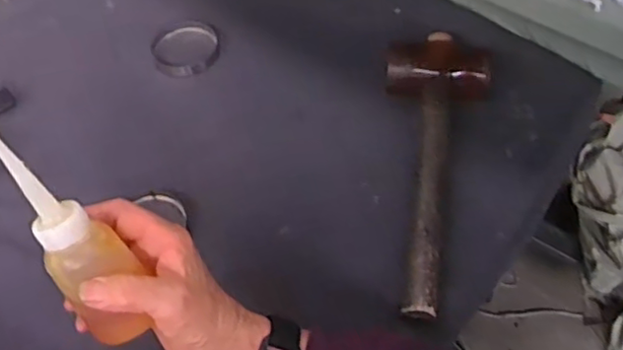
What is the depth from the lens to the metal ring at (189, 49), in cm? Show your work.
Edges: (151, 49), (218, 49)
Physical size parallel to the image plane ≈ 7.4 cm
Size in the image = 218 - 151 = 67 px
Focal length ≈ 650 px
Depth = focal length × physical size / size in the image = 650 × 7.4 / 67 = 71.8 cm
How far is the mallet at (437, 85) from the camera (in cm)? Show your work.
Edges: (434, 32), (434, 319)
Physical size parallel to the image plane ≈ 26.0 cm
Size in the image = 319 - 32 = 287 px
Depth = focal length × physical size / size in the image = 650 × 26.0 / 287 = 58.9 cm
